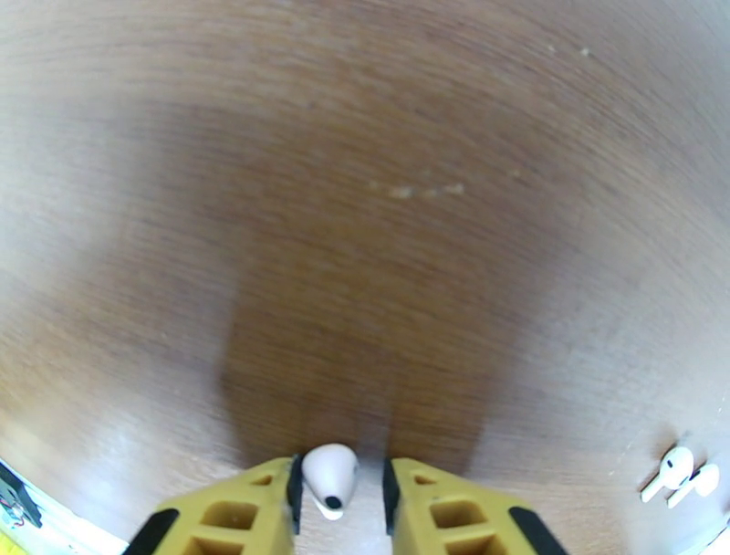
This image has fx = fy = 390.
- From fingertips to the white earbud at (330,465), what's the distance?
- roughly 1.3 centimeters
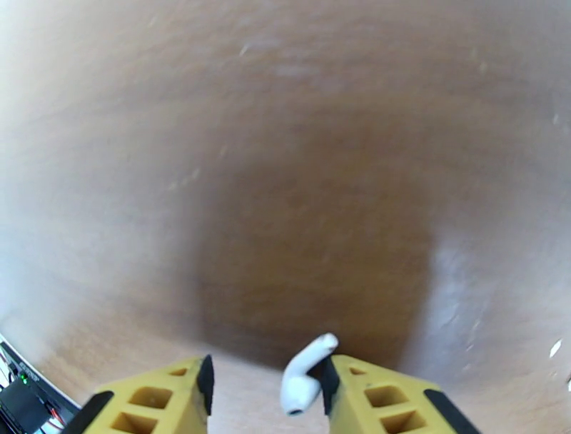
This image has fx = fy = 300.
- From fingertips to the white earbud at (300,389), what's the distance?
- roughly 1.1 centimeters
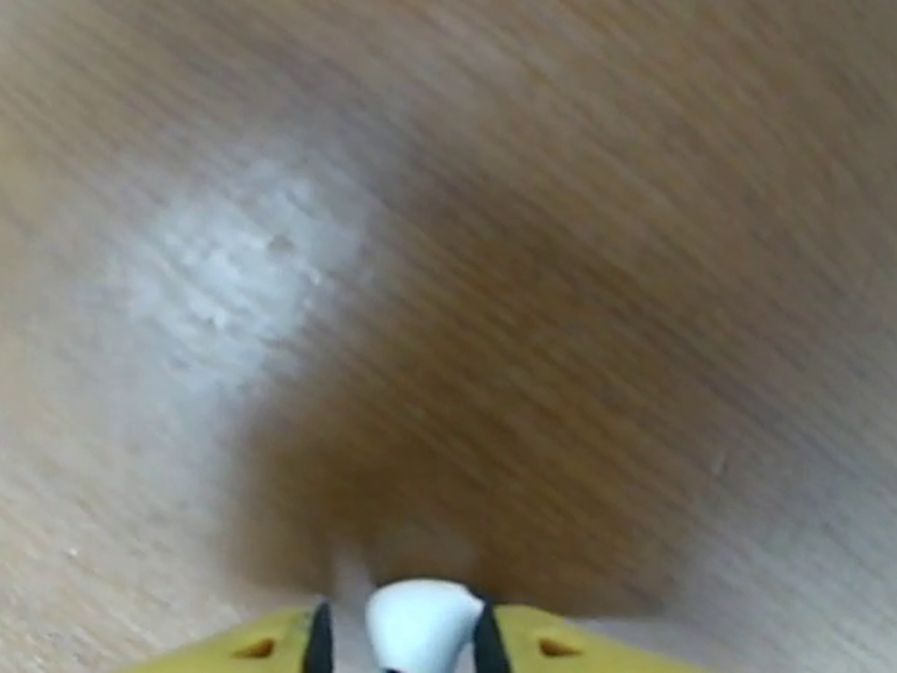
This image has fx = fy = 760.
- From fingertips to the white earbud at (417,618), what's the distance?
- roughly 0.4 centimeters
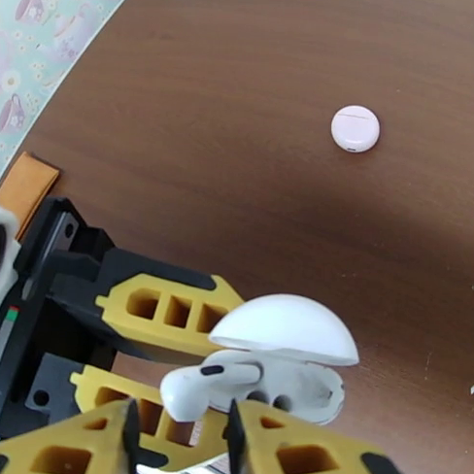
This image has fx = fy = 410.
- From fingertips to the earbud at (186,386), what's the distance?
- roughly 1.7 centimeters
